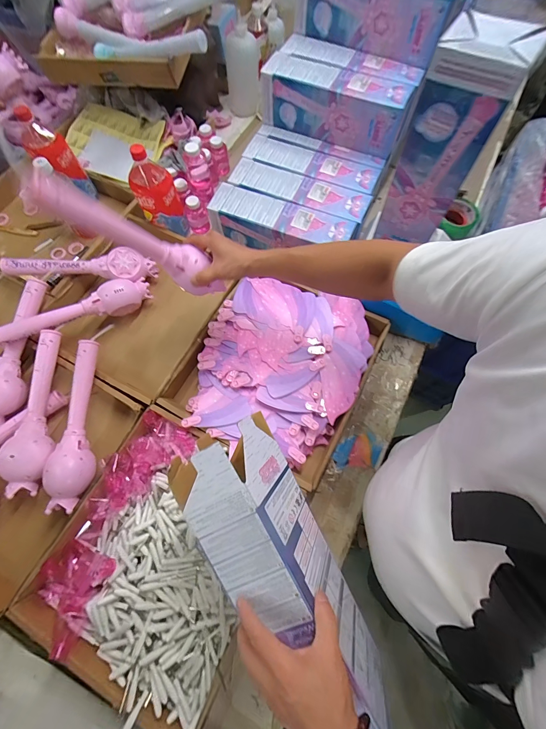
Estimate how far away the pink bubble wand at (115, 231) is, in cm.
45.4
